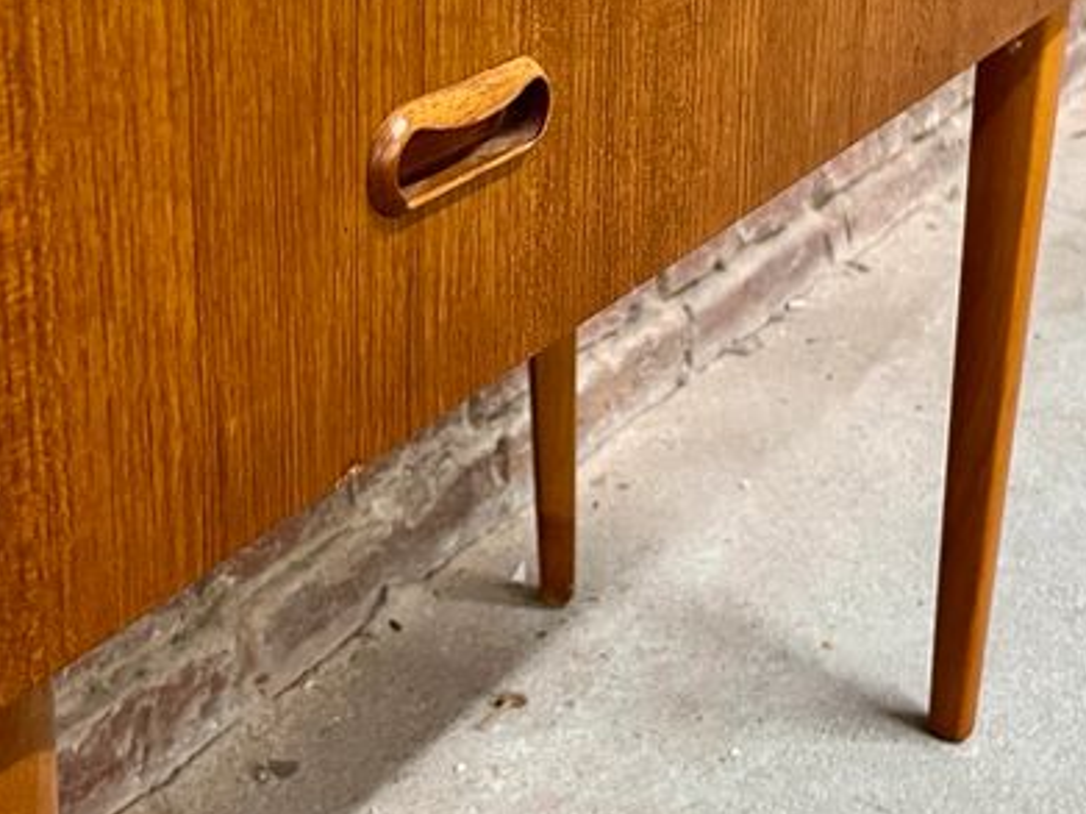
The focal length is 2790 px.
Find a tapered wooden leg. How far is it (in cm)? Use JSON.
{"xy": [992, 348], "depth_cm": 112.7}
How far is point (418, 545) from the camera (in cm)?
129.5
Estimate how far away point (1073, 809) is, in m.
1.122
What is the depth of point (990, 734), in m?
1.175
